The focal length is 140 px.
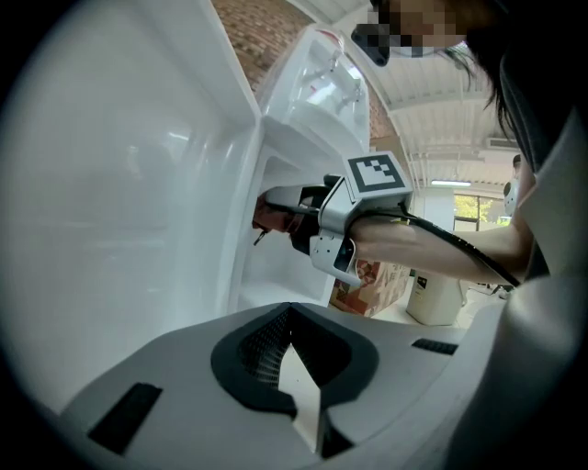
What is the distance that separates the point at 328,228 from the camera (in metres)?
0.140

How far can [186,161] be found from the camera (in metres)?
0.111

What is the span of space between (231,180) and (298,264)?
34.4 centimetres

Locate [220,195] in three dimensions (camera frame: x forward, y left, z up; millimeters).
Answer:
(138, 81, 42)

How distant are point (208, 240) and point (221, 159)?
0.091 metres

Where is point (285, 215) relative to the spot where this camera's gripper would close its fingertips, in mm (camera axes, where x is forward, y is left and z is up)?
(73, 20, 77)

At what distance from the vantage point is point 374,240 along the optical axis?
0.144 m

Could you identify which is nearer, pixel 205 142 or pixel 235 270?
pixel 205 142

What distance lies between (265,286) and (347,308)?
0.315 m

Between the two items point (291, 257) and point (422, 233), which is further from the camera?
point (291, 257)

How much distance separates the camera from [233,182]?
0.469ft

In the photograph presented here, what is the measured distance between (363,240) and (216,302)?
0.188 metres

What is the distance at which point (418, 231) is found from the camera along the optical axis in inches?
4.97

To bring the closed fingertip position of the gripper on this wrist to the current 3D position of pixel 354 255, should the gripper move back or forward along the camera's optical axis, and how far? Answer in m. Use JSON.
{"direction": "forward", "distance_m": 0.036}

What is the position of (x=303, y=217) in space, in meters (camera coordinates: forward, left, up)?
(0.171, -0.011, 0.020)

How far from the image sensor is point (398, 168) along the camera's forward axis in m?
0.122

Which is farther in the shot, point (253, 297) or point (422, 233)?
point (253, 297)

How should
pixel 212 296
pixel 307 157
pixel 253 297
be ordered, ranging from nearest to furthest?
pixel 212 296
pixel 307 157
pixel 253 297

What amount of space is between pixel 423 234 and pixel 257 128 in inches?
9.18

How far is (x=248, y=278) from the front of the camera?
0.372 meters

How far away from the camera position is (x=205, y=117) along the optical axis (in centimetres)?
10.2

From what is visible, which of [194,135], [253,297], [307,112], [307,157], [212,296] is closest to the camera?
[194,135]

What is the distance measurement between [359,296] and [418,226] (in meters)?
0.386

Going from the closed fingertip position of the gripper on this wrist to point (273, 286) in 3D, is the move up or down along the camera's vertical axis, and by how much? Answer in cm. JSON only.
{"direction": "down", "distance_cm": 10.8}

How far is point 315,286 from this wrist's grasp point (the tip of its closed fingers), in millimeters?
277

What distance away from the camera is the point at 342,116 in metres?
0.286

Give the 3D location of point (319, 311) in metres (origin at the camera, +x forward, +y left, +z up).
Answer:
(0.090, -0.017, -0.056)
